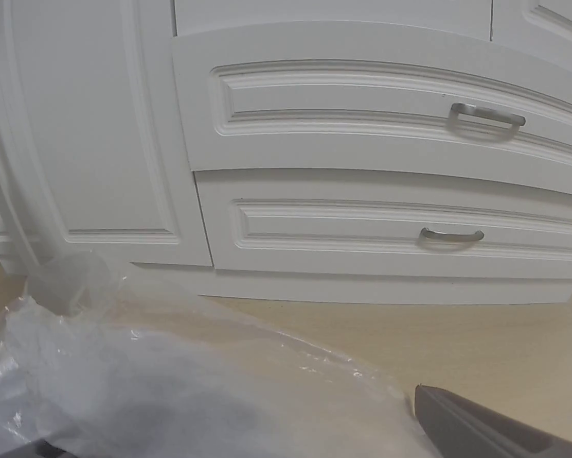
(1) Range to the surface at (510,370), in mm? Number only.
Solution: 321
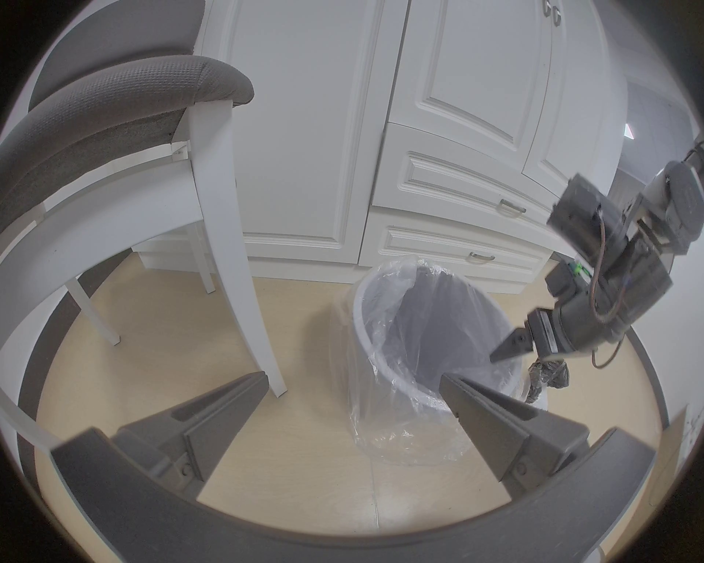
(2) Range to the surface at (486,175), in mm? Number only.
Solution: 361
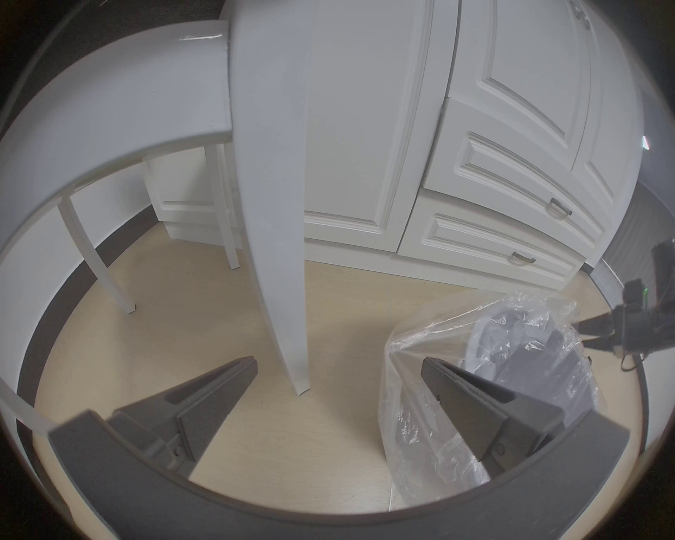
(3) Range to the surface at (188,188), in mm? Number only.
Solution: 393
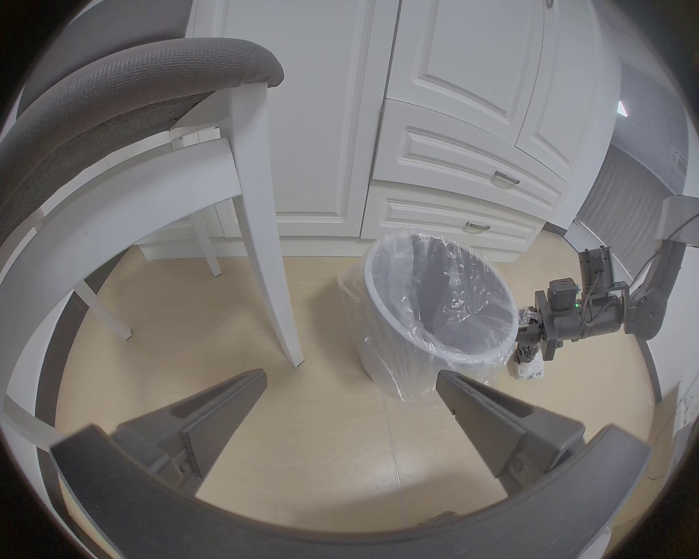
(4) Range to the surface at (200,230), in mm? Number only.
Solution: 390
